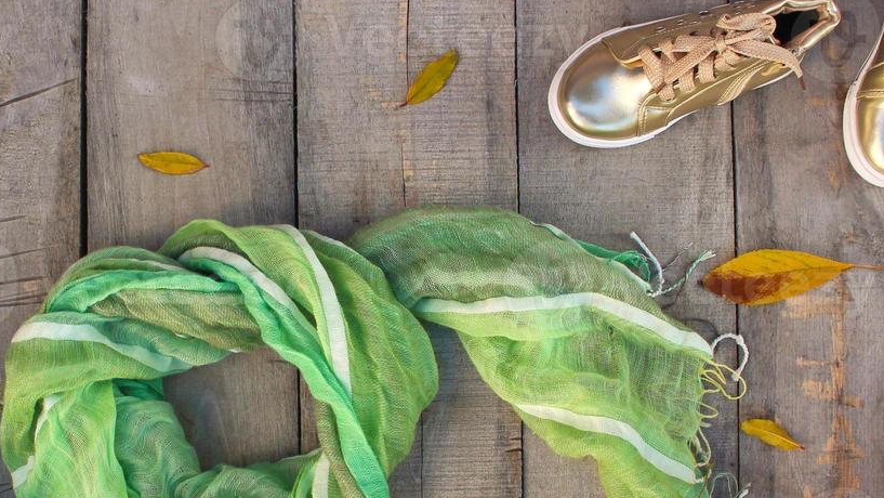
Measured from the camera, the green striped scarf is 85 centimeters away.
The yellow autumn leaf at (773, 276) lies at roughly 92 centimeters from the camera.
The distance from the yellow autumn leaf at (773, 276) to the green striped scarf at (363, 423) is 36 centimeters.
